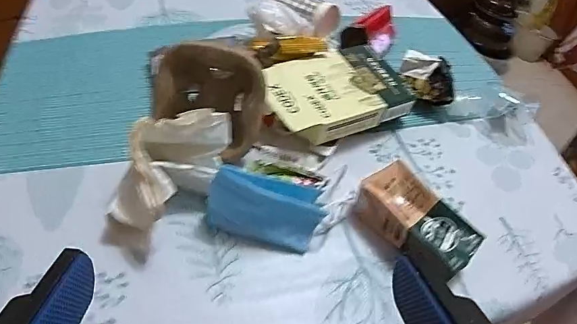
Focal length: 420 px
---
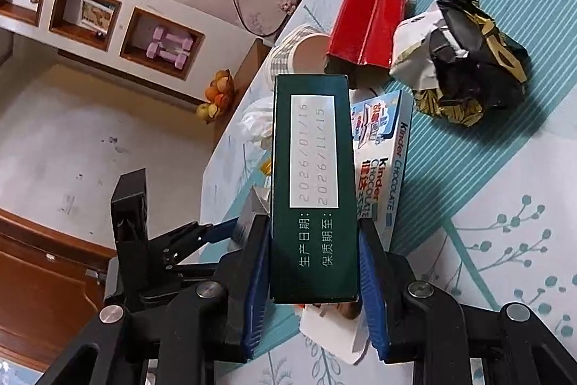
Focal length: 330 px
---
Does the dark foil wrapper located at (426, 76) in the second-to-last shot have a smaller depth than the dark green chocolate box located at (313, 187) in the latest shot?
No.

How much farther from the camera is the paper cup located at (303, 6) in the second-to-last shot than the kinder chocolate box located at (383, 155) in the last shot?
31.1 cm.

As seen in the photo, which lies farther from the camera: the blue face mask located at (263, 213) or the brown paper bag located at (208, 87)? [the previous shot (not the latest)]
The brown paper bag.

